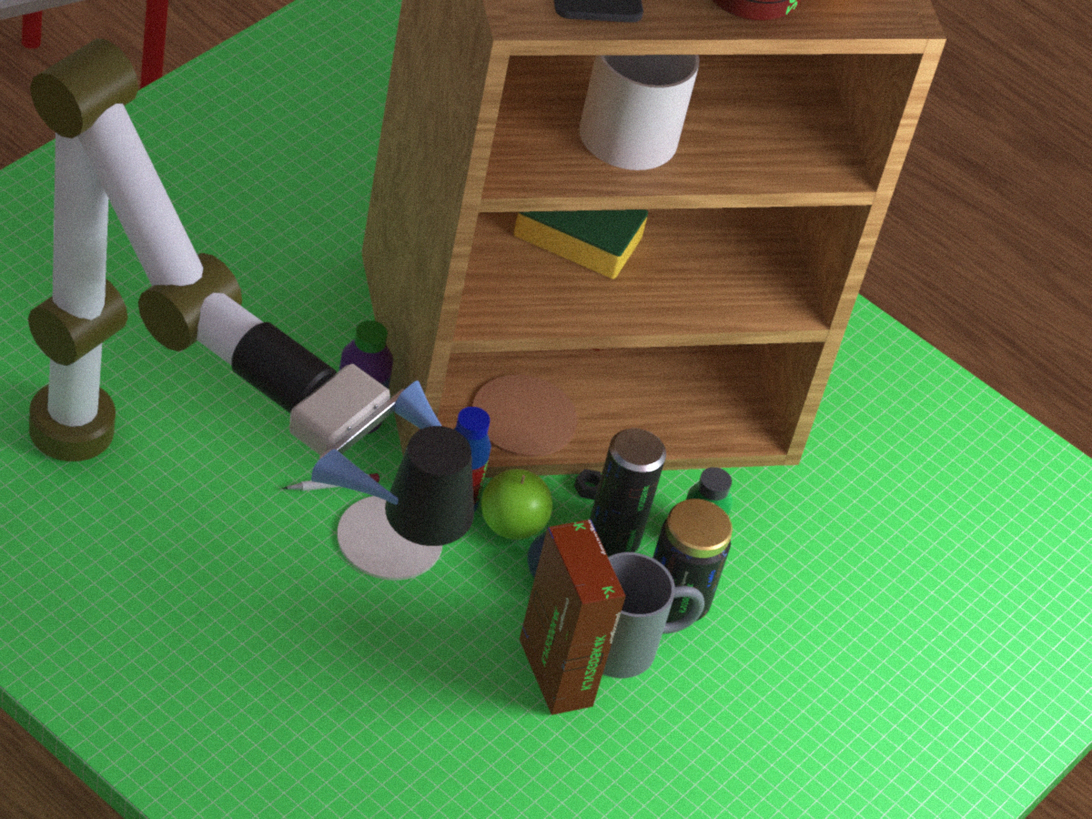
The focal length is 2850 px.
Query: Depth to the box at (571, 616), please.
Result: About 2.48 metres.
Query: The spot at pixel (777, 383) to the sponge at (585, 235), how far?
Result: About 0.29 metres.
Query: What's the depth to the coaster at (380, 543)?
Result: About 2.66 metres.
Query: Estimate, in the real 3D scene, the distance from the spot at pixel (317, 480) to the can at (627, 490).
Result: About 0.38 metres.
